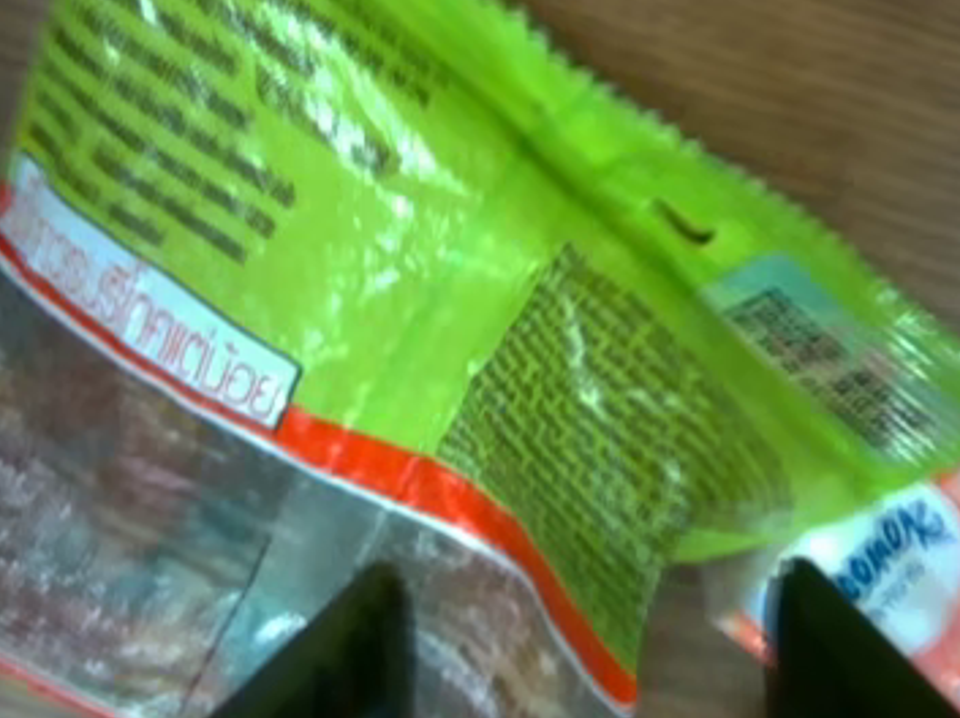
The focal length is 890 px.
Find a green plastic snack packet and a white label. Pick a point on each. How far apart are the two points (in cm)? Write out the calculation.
Green plastic snack packet: at (403, 322), depth ≈ 11.0 cm
White label: at (172, 333), depth ≈ 11.5 cm
Gap in the image plane ≈ 3.2 cm
Depth gap = 11.5 - 11.0 = 0.5 cm
Total distance = sqrt(gap in the image plane^2 + depth gap^2) = sqrt(3.2^2 + 0.5^2) = 3.2 cm
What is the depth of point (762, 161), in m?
0.145
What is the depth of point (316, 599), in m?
0.136
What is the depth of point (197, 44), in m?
0.105
